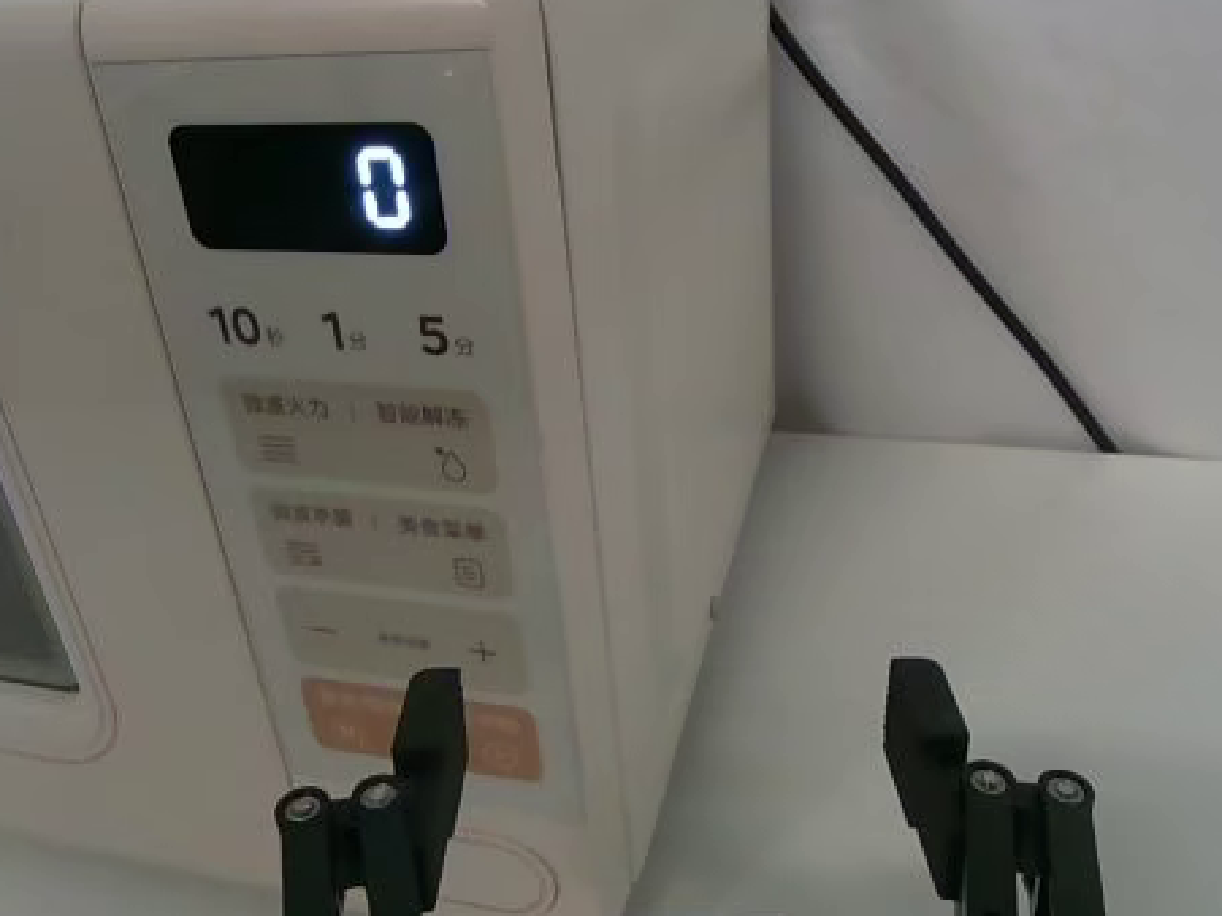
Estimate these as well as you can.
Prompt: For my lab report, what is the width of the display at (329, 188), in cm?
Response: 2.3 centimetres.

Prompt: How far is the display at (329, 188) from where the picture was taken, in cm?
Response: 18.7 centimetres.

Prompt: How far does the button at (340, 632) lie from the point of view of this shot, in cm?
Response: 23.6 centimetres.

